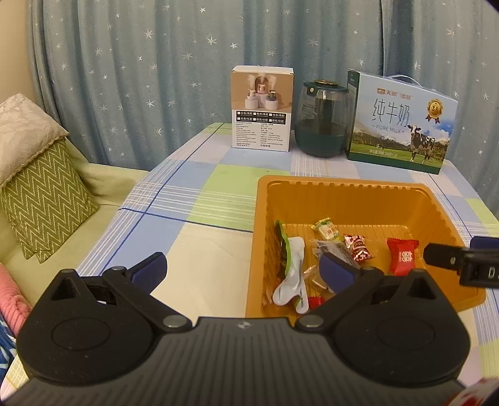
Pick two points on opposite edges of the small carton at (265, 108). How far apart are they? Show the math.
Real size: about 12.9 cm
Endpoints: (231, 107), (291, 109)
Apparent size = sqrt((291 - 231)^2 + (109 - 107)^2) = 60 px
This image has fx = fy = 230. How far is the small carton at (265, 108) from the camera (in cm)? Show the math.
Distance from the camera = focal length * real size / apparent size = 230 * 12.9 / 60 = 49.5 cm
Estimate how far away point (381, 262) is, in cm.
25.9
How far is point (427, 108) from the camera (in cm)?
36.9
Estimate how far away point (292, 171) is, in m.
0.448
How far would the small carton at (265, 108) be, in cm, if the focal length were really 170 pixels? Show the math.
Distance from the camera = focal length * real size / apparent size = 170 * 12.9 / 60 = 36.5 cm
